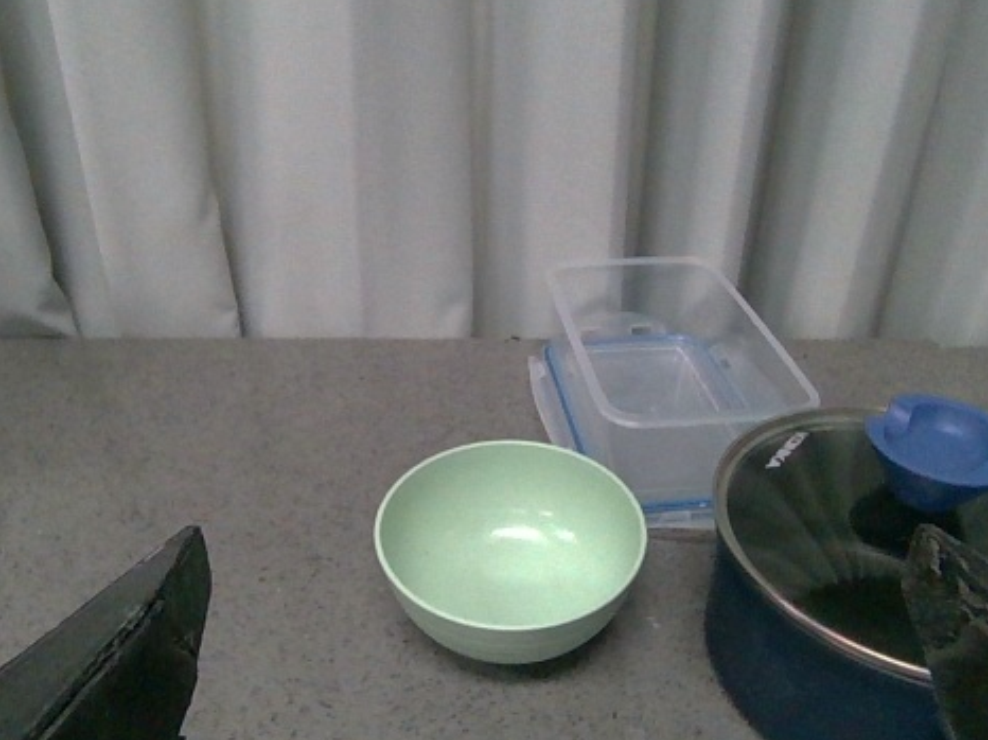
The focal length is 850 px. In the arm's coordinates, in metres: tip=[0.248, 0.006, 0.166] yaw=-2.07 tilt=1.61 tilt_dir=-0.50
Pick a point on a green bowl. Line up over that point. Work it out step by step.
Green bowl: at (509, 552)
Where the gripper would land: below the image
Error right in the image ≈ 0.003 m
Error up in the image ≈ 0.287 m
Image right, in the arm's axes = (cos(yaw), sin(yaw)) = (cos(-2.07), sin(-2.07)) = (-0.479, -0.878)
Image up, in the arm's axes = (-sin(yaw), cos(yaw)) = (0.878, -0.479)
Move = error right × image right + error up × image up = 0.003 × (-0.479, -0.878) + 0.287 × (0.878, -0.479) = (0.251, -0.140) m
Target = tip + move = (0.248, 0.006) + (0.251, -0.140) = (0.499, -0.134) m
Length of the move = √(0.251² + (-0.140)²) = 0.287 m
Lined up already (within 0.02 m)? 0.287 ≥ 0.02, so no
